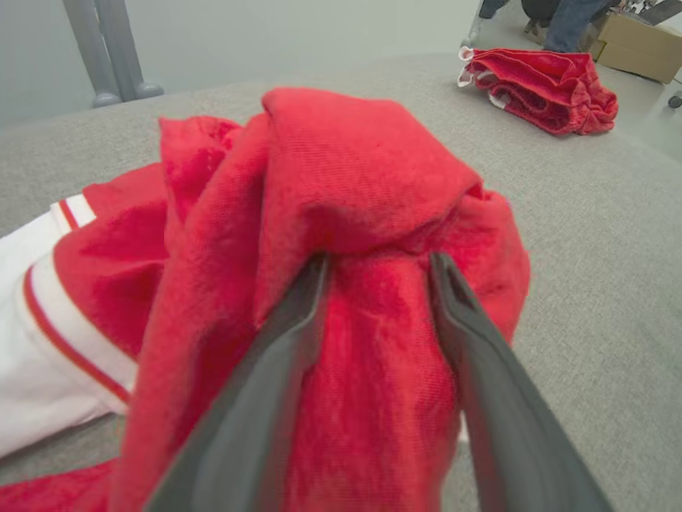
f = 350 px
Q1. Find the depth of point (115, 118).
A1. The depth is 27.1 centimeters.

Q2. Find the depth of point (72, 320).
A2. The depth is 11.3 centimeters.

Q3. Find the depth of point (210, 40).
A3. The depth is 58.9 centimeters.

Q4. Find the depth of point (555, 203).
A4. The depth is 27.0 centimeters.

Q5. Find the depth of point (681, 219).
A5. The depth is 30.1 centimeters.

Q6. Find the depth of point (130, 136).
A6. The depth is 25.0 centimeters.

